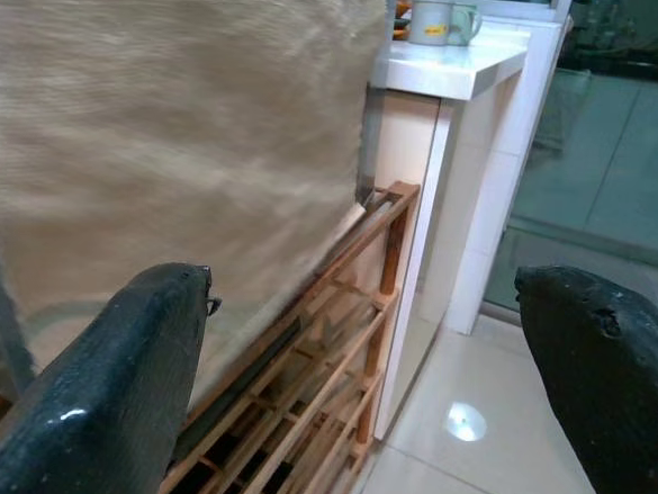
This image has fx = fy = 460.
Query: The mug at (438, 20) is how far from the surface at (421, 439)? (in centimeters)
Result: Roughly 82.6 centimeters.
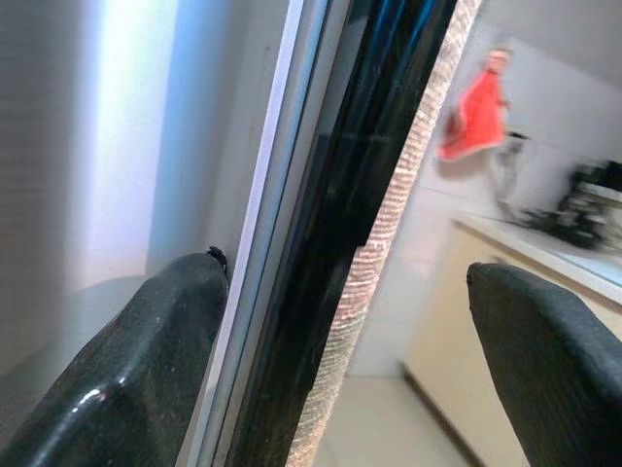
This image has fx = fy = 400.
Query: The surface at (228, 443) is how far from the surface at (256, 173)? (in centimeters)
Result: Roughly 7.6 centimeters.
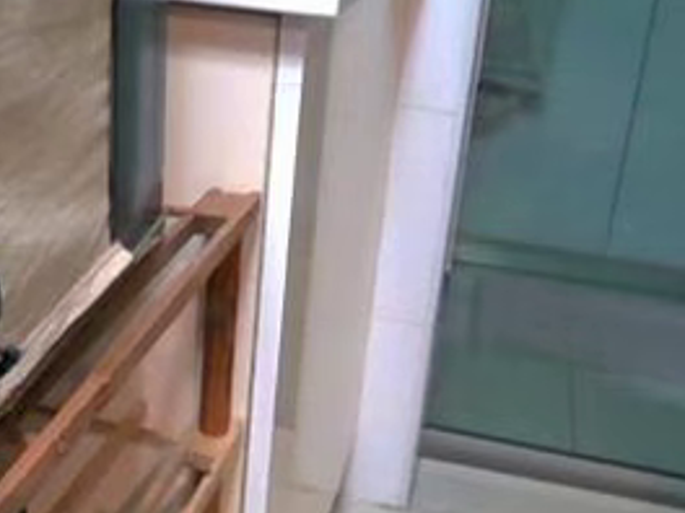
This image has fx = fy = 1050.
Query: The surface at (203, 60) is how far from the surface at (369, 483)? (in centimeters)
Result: Roughly 70.8 centimeters.
